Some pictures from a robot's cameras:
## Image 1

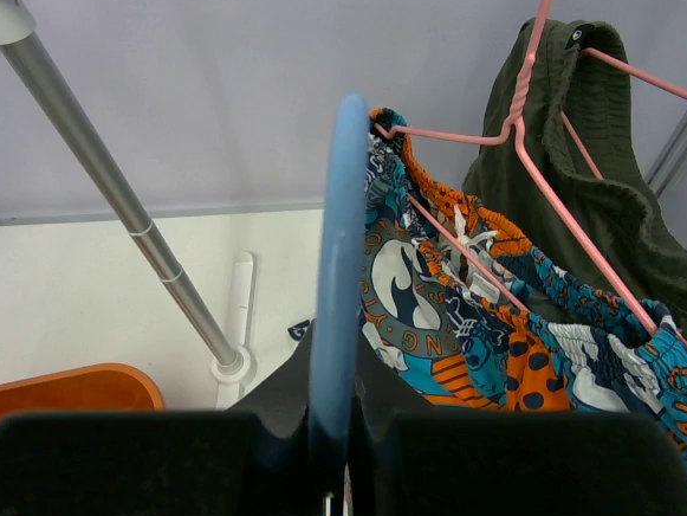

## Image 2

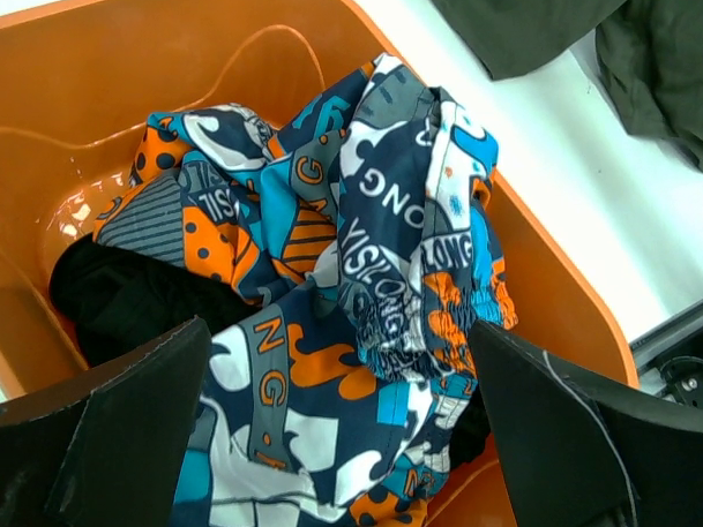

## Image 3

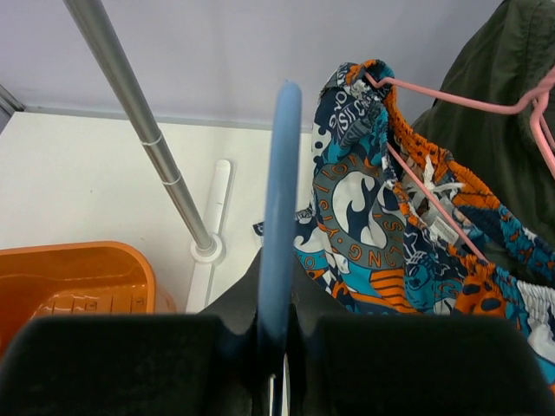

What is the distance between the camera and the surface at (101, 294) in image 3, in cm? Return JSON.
{"value_cm": 55.0}
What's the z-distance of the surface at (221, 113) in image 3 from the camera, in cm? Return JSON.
{"value_cm": 72.6}
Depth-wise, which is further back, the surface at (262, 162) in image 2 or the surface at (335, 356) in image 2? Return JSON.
{"value": "surface at (262, 162) in image 2"}
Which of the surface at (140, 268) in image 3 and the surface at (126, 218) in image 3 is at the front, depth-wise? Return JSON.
{"value": "surface at (140, 268) in image 3"}
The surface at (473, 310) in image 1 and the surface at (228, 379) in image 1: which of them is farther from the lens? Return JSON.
{"value": "surface at (228, 379) in image 1"}
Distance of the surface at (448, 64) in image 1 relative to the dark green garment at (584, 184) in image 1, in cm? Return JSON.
{"value_cm": 33.6}
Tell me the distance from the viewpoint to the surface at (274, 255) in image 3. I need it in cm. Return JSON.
{"value_cm": 7.7}
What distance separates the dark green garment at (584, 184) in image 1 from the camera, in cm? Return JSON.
{"value_cm": 31.2}
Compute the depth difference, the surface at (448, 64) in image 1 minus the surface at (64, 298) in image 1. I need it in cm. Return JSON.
{"value_cm": -14.3}
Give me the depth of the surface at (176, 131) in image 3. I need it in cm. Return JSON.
{"value_cm": 72.7}
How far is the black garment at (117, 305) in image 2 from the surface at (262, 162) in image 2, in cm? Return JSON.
{"value_cm": 13.5}
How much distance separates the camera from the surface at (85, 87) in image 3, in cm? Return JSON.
{"value_cm": 70.3}
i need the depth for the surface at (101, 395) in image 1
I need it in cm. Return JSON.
{"value_cm": 51.3}
